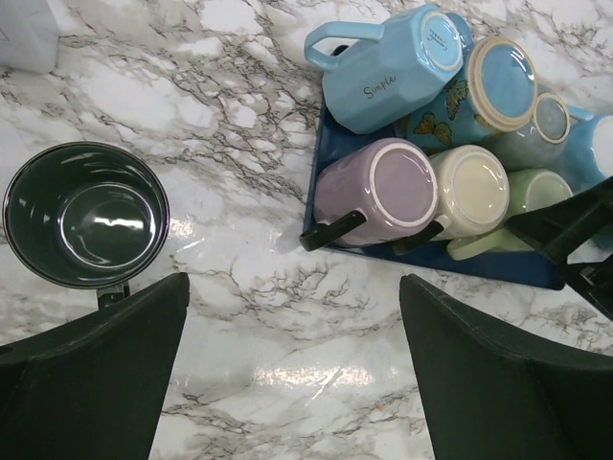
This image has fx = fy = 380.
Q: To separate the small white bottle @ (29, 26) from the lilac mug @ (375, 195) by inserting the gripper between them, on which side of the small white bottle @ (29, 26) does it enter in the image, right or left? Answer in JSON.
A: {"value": "right"}
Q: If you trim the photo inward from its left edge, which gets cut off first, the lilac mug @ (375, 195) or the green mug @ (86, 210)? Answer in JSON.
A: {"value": "the green mug"}
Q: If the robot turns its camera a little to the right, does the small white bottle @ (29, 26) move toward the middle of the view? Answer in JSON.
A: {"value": "no"}
